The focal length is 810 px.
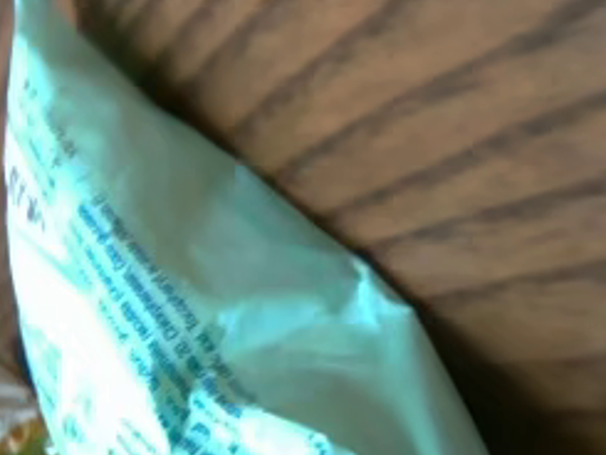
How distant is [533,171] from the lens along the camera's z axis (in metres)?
0.079

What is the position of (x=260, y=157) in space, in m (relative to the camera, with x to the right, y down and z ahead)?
(-0.006, -0.010, 0.116)

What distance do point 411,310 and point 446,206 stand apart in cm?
1.7

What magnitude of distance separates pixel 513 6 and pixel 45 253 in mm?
76

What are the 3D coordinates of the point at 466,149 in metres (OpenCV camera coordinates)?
(0.018, -0.008, 0.085)

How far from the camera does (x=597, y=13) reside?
69 millimetres

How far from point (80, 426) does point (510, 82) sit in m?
0.087

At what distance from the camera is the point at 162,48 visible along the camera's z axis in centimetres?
12.6

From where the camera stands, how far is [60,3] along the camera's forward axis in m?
0.147

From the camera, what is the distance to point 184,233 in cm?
10.6

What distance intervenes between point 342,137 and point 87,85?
0.040m

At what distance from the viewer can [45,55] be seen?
0.393 ft

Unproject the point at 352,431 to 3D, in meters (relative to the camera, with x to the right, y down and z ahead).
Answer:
(0.005, 0.022, 0.083)

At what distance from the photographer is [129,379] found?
10.8cm

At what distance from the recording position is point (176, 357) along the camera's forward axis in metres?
0.101

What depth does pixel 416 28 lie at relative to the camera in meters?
0.085

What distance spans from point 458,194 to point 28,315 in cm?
7.8

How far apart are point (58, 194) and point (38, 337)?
31 mm

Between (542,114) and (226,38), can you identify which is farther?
(226,38)

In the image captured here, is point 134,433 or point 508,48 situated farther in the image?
point 134,433
